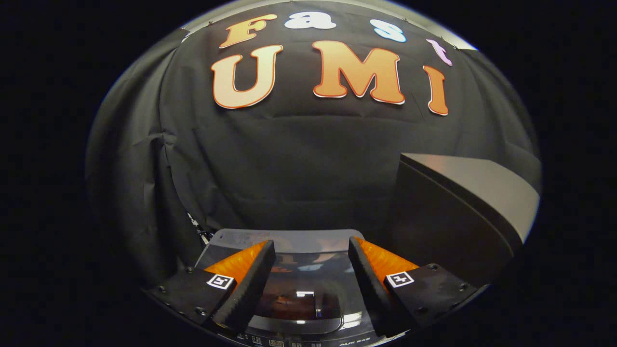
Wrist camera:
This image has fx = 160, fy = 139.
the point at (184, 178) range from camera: 588 millimeters.
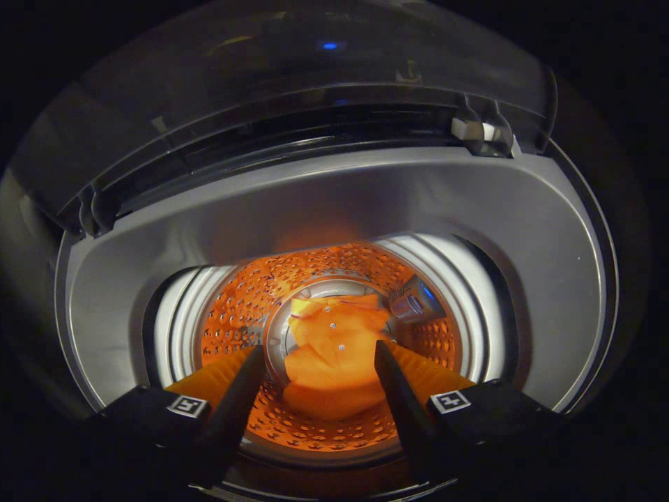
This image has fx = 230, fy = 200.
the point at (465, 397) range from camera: 62 millimeters.
